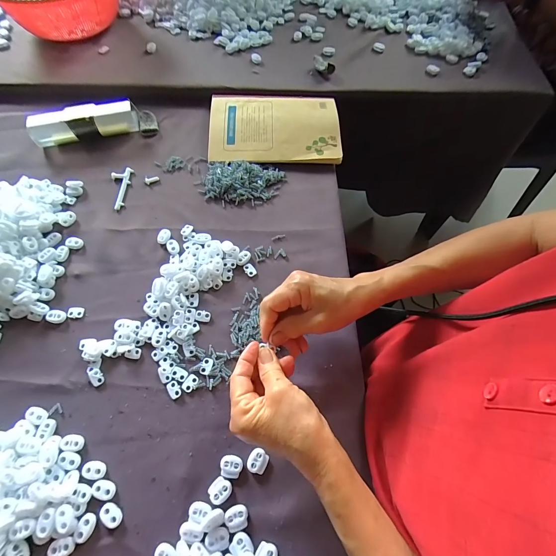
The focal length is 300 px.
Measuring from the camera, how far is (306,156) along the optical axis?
472mm

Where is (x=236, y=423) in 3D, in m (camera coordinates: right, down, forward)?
(-0.034, 0.119, 0.245)

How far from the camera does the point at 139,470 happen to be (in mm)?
305

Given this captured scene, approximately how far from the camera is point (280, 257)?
408 mm

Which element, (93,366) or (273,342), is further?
(93,366)

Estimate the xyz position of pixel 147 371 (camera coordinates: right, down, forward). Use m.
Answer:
(-0.149, 0.107, 0.344)

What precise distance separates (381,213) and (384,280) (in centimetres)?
78.9

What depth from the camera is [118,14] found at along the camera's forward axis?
61.2 cm

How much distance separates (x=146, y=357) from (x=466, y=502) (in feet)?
1.051

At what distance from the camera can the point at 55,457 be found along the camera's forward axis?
0.304 metres

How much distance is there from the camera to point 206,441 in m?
0.317

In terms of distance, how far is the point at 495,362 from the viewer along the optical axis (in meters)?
0.235

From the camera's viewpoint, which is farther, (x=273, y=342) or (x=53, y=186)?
(x=53, y=186)

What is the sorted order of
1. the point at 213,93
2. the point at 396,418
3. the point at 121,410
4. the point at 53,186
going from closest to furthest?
the point at 396,418 → the point at 121,410 → the point at 53,186 → the point at 213,93

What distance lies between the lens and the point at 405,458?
10.41 inches

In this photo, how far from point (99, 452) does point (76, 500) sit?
0.041 metres

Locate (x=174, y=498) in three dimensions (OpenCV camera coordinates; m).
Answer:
(-0.102, 0.217, 0.295)

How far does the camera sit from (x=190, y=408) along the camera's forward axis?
0.330m

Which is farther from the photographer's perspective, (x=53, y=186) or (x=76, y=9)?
(x=76, y=9)

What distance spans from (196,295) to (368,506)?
10.85 inches

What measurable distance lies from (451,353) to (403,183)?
532mm

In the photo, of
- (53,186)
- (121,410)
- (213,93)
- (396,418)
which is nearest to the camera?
(396,418)

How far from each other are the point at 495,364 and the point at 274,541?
0.837 feet
